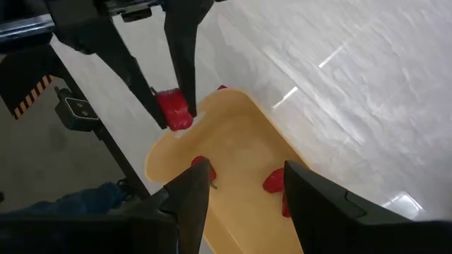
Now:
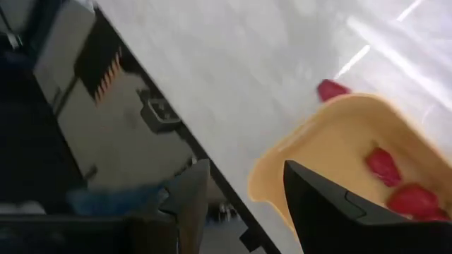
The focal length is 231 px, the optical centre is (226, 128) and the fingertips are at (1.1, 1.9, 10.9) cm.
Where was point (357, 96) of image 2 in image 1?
[233, 90]
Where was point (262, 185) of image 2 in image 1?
[160, 169]
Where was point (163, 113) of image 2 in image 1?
[80, 110]
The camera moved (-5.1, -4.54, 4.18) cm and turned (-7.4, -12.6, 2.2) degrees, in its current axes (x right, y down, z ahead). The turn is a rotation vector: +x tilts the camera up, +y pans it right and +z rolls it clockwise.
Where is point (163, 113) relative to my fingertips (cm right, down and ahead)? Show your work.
Match in image 1: (80, 110)
Lens distortion: small
With the camera's turn undone = (80, 110) rotated by (7.4, 12.6, -2.2) degrees = (141, 87)
Parallax in y = 87 - 113 = -26 px
Pixels from centre = 87 - 128 = -41 px
Depth = (focal length × move down - pixels from centre × move ahead) / parallax = (231 × (-4.54) - (-41) × 4.18) / (-26) = (-1048.74 - (-171.38)) / (-26) = -877.36 / (-26) = 33.7 cm
Right of the camera = (x - centre x) × depth / focal length = (163 - 226) × 33.7 / 231 = -9.2 cm
Down from the camera = (y - centre y) × depth / focal length = (113 - 128) × 33.7 / 231 = -2.2 cm
From the fingertips = (right, down, depth) - fingertips = (-9.2, -2.2, 33.7) - (1.1, 1.9, 10.9) = (-10.3, -4.1, 22.8) cm
Between the fingers? no
